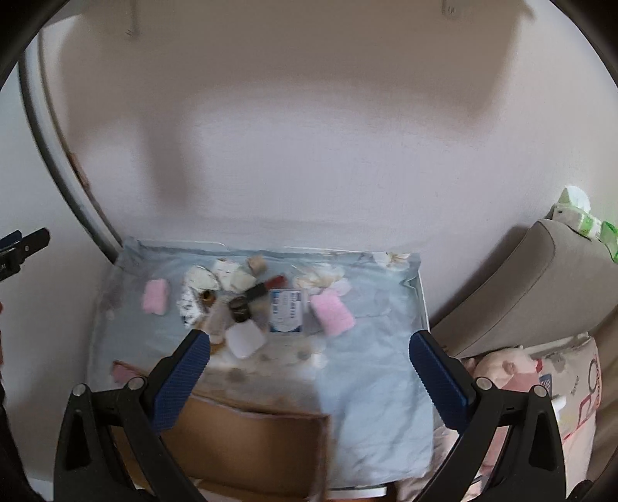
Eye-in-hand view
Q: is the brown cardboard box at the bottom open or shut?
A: open at the top
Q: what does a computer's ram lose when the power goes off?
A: the data stored in it
Q: is point x=189, y=253 further away than 11 inches from cam
(Y/N)
A: Y
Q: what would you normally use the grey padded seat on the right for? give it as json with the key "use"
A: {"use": "sitting on"}
Q: What's the straight distance from point x=201, y=75 over to the cardboard box seen at x=247, y=436?
A: 20.0 inches
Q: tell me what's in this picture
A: a pair of gripper fingers reaches over a table with a pale blue cover, where small items like pink blocks, a white square case and a little blue-and-white box are scattered behind a brown cardboard box.
